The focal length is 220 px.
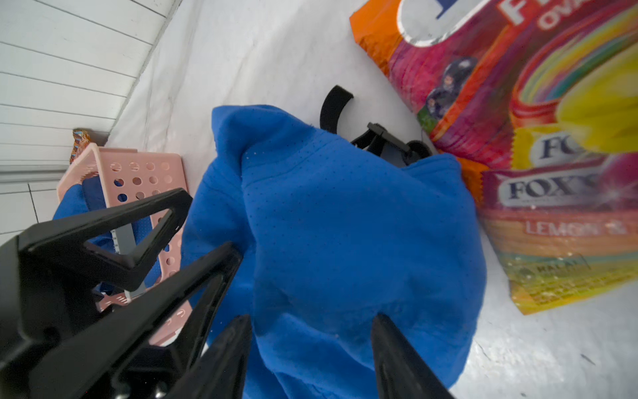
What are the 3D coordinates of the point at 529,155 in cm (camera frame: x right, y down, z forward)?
(8.3, -1.5, 8.4)

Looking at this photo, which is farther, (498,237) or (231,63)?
(231,63)

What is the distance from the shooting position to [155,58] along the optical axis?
0.948 ft

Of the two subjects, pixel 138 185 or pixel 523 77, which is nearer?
pixel 523 77

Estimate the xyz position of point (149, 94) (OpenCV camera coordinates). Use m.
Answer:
(-0.225, -0.137, 0.312)

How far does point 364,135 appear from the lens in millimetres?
140

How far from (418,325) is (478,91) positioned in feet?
0.30

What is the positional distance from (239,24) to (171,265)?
24.0 cm

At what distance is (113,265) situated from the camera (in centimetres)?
12.6

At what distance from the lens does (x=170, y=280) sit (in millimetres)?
94

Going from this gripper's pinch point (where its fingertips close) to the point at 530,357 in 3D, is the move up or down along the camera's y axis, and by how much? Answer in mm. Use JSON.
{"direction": "down", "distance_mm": 24}

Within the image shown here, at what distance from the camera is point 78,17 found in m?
0.26

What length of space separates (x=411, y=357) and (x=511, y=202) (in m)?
0.07

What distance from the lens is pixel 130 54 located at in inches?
12.91

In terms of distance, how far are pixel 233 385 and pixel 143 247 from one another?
0.11 m

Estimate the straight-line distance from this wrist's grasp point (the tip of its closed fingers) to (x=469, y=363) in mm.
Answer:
105

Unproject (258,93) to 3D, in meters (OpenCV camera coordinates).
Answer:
(-0.045, -0.086, 0.195)

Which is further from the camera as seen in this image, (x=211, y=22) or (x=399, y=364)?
(x=211, y=22)

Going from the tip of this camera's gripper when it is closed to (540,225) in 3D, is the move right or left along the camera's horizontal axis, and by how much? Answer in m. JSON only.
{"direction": "right", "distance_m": 0.089}

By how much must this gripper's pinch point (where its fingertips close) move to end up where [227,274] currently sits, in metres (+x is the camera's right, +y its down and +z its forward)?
(-0.042, -0.016, 0.016)

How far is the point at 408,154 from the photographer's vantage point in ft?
0.42

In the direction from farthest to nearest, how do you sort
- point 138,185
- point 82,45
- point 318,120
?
1. point 82,45
2. point 138,185
3. point 318,120

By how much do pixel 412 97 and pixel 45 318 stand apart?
0.19m

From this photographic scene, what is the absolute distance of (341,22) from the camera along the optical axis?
14.5 cm

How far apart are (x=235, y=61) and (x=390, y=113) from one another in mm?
154

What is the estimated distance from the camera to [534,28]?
7.8 cm

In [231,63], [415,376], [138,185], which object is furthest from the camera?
[138,185]
